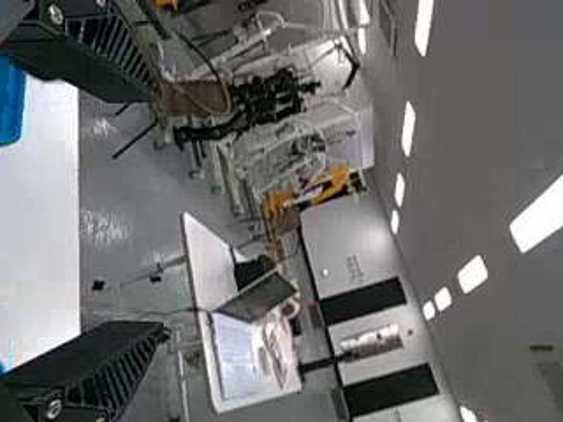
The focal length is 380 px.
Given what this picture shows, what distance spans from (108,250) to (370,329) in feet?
24.50

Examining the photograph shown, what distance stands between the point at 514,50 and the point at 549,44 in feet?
1.34

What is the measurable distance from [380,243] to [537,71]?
617.8 cm

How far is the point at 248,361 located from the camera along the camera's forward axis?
1.32 meters

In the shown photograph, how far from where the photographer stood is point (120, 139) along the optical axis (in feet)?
8.39

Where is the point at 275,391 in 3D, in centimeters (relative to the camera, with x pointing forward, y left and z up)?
(156.3, 2.3, -73.8)

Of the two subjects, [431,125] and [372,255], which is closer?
[431,125]

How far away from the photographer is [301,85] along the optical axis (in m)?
3.26

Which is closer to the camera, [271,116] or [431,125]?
[271,116]

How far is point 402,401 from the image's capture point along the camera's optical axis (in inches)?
329.24

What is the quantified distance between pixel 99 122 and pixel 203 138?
3.894 ft

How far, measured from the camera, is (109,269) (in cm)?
203.3

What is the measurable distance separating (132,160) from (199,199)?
112.8 centimetres

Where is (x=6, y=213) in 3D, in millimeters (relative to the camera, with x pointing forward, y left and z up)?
(480, 333, -3)

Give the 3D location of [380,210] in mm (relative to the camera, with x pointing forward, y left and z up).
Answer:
(8432, -2230, 21)

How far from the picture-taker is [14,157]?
52.3 cm

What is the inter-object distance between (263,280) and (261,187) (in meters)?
4.75

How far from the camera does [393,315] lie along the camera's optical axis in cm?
848.2

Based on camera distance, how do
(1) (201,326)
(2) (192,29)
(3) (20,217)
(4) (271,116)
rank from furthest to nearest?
(2) (192,29)
(4) (271,116)
(1) (201,326)
(3) (20,217)

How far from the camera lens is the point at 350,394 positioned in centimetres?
852.7

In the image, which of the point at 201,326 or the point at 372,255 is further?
the point at 372,255

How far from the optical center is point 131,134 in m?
2.73

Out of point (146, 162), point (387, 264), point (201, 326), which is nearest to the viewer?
point (201, 326)
